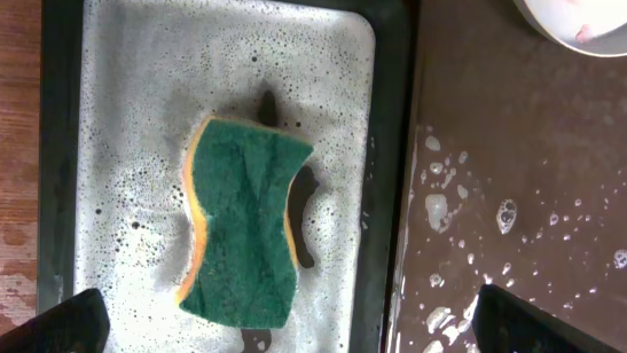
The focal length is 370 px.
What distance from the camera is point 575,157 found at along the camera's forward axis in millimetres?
297

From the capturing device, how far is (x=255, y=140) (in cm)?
20.6

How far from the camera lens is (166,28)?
213 millimetres

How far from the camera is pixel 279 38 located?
0.755 feet

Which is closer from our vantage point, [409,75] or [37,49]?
[37,49]

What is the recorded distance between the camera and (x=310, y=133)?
24.0 centimetres

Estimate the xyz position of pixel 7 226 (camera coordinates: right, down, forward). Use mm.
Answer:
(-176, 29, 203)

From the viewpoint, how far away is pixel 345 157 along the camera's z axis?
24.8 cm

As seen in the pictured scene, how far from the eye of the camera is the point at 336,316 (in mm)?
256

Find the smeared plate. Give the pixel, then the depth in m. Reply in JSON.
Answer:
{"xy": [590, 9], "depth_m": 0.288}

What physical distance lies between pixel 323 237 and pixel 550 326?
0.181 meters

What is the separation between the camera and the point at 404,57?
24.6cm

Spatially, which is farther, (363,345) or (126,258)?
(363,345)

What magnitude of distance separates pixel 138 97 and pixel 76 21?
0.050 m

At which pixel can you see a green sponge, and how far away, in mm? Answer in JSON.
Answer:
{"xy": [248, 227], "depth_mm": 209}

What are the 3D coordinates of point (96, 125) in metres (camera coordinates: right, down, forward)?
(-0.124, -0.029, 0.206)

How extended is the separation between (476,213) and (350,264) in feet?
0.335

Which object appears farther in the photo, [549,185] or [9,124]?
[549,185]

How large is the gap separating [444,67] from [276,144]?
0.450ft
